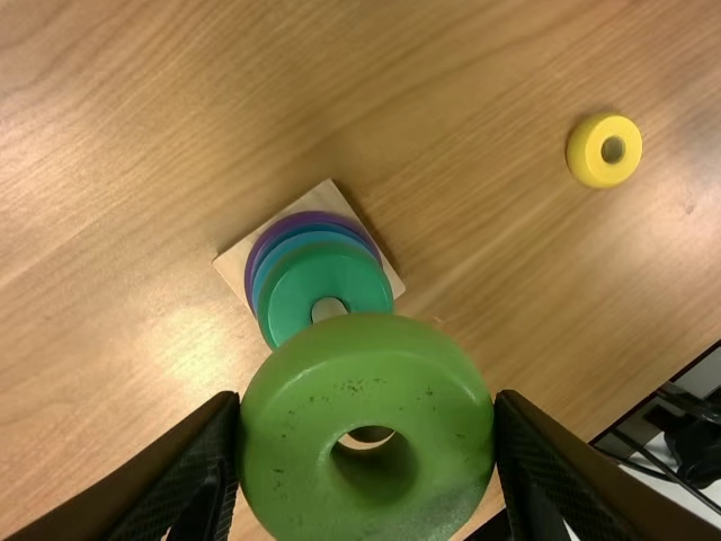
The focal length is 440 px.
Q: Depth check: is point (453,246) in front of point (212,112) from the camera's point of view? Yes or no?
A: No.
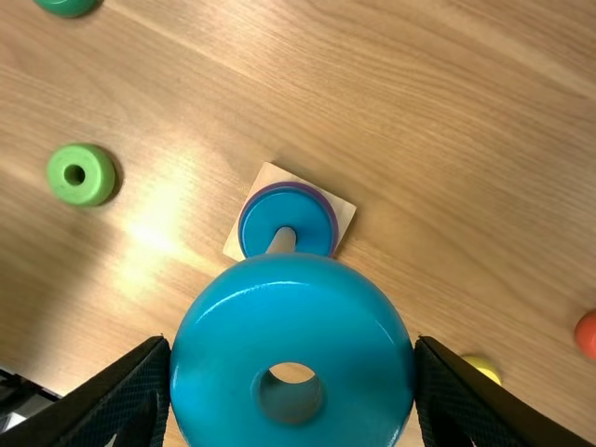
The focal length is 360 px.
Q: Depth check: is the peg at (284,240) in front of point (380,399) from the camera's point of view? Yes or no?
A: No.
